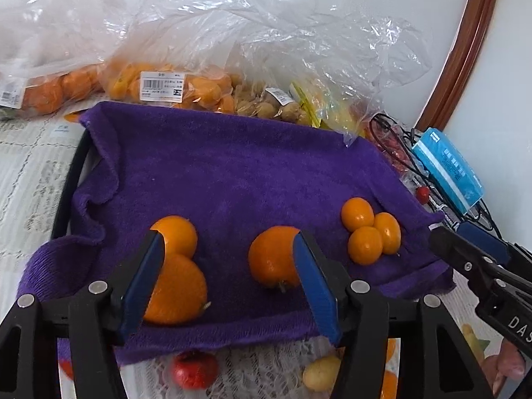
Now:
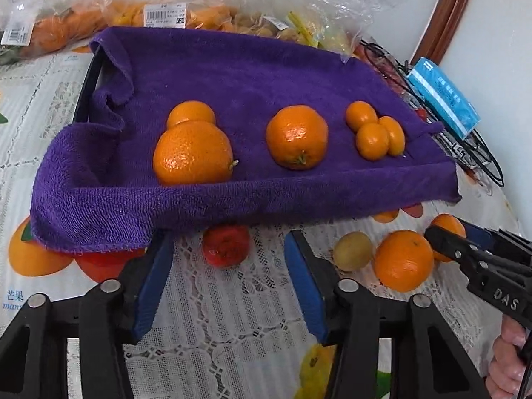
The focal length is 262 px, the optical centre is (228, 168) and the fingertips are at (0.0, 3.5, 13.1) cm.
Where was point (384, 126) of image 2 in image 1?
[379, 228]
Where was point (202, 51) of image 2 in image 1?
[196, 135]
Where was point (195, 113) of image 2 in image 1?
[175, 238]
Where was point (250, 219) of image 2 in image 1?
[221, 348]
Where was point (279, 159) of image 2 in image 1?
[260, 282]
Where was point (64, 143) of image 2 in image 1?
[42, 265]
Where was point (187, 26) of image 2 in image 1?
[184, 100]
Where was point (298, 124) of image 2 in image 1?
[280, 253]
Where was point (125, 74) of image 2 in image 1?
[111, 166]
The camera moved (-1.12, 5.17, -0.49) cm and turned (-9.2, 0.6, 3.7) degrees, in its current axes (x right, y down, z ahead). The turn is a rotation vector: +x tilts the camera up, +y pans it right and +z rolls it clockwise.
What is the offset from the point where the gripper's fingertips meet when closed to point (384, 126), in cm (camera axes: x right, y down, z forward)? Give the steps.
Match in image 1: (379, 228)
Lens distortion: too large to triangulate
Depth by eye ≈ 22.2 cm
Right of the camera ≈ 15.2 cm
Down from the camera ≈ -4.1 cm
From the fingertips = (right, down, depth) − fingertips = (15.2, -4.1, 22.2) − (0.0, 3.5, 13.1) = (15.2, -7.6, 9.1) cm
Between the fingers? no
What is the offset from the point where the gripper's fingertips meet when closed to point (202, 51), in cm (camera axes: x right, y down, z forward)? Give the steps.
Match in image 1: (196, 135)
Lens distortion: too large to triangulate
Depth by eye ≈ 25.9 cm
Right of the camera ≈ -2.8 cm
Down from the camera ≈ -12.4 cm
From the fingertips = (right, down, depth) − fingertips = (-2.8, -12.4, 25.9) − (0.0, 3.5, 13.1) = (-2.8, -15.9, 12.8) cm
Between the fingers? no
